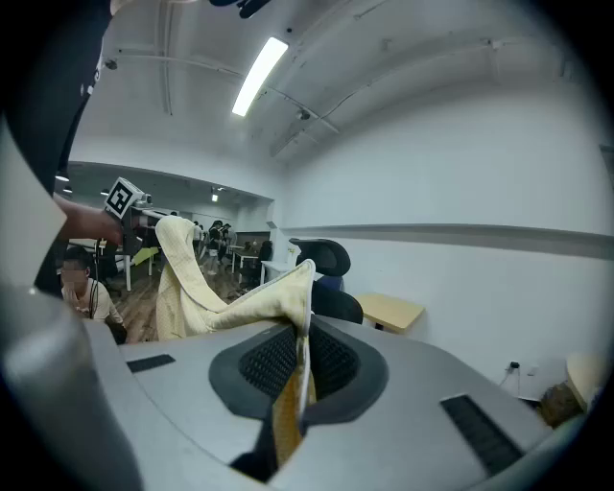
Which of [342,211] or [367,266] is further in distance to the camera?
[342,211]

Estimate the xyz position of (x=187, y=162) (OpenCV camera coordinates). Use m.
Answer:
(-2.299, -1.589, 2.109)

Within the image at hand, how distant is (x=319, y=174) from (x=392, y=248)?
1707 millimetres

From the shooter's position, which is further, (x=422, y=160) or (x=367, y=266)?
(x=367, y=266)

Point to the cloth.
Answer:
(293, 316)

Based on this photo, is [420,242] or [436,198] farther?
[420,242]

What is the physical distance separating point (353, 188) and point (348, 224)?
1.589 ft

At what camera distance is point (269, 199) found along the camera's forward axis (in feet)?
10.936

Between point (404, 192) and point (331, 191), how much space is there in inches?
42.45

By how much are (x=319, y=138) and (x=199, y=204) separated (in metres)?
4.999

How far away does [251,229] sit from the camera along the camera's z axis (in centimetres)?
508.3

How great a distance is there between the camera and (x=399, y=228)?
1371mm

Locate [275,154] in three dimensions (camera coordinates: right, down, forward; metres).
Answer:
(-0.703, -2.024, 2.927)

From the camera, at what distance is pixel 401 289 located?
1.296m

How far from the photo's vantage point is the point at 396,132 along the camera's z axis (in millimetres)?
1271

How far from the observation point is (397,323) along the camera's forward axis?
0.782 meters

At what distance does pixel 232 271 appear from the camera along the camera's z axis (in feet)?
13.818

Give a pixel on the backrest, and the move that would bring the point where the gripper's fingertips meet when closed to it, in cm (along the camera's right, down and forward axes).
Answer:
[324,258], offset (7.7, 0.1, 47.2)

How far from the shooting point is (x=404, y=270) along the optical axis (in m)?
1.295
